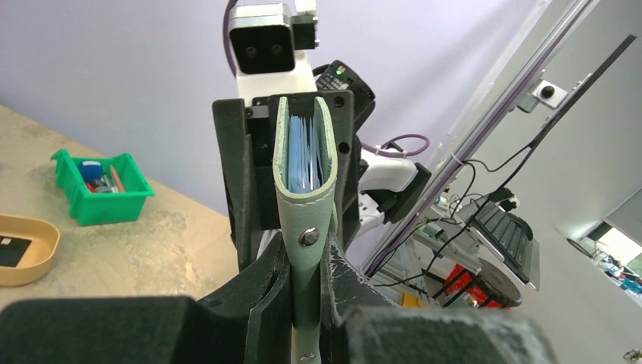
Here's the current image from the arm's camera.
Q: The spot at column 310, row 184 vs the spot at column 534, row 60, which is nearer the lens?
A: The spot at column 310, row 184
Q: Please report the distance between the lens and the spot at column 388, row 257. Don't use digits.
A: Eighty-six centimetres
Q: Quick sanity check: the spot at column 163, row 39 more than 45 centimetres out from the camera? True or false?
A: True
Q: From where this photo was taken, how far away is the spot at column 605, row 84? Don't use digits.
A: Two hundred nine centimetres
